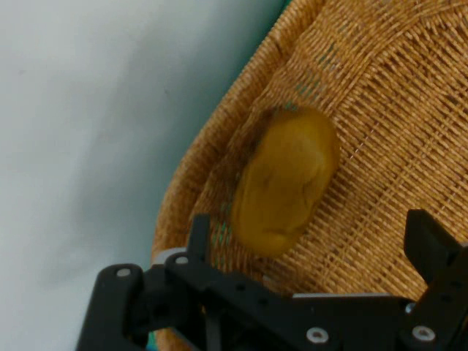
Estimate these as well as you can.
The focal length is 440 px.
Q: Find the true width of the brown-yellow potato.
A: 4.6 cm
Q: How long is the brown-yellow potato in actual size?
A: 9.1 cm
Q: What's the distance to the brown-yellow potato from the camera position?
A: 24.7 cm
